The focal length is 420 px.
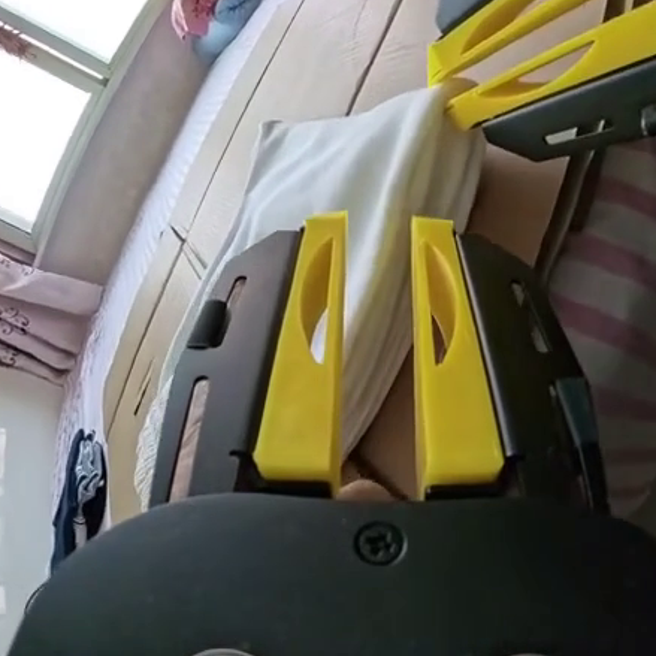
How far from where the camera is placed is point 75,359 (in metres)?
2.551

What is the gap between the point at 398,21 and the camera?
432mm

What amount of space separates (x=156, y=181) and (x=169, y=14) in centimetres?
117.0

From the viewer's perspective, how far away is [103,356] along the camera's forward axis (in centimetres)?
174.2

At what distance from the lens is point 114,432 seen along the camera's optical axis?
3.590ft

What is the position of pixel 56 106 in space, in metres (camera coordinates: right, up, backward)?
(-1.991, 1.423, -2.365)

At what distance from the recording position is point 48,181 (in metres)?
2.546

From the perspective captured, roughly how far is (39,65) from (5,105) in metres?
0.379

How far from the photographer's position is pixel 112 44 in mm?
2339

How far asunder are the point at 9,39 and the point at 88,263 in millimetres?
1710

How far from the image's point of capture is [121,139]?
2.411 m

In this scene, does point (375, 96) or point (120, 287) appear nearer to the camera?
point (375, 96)

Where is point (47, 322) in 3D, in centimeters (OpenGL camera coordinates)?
(-180.1, -5.6, -241.9)

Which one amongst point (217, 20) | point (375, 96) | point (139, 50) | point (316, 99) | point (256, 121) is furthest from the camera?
point (139, 50)

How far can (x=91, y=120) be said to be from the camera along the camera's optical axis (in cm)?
231.7

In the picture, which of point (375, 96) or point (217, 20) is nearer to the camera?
point (375, 96)

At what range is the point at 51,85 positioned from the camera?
7.502 feet

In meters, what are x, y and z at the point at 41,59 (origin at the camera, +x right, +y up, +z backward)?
(-2.102, 1.715, -2.164)

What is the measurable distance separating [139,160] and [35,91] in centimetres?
99.9

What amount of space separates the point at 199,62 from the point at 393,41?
8.477 feet

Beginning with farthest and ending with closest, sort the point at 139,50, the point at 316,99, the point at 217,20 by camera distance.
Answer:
the point at 139,50 → the point at 217,20 → the point at 316,99

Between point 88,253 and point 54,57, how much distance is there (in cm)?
142.5
